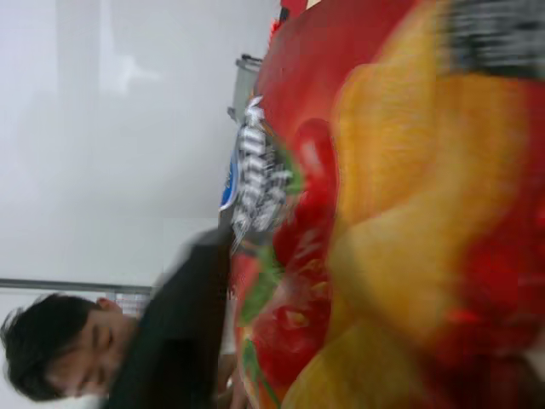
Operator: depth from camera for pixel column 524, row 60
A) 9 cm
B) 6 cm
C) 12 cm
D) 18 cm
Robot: B)
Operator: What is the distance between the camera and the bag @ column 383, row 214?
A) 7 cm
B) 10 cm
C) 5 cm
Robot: A)
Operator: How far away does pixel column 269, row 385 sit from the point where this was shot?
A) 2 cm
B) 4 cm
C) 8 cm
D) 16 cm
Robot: C)
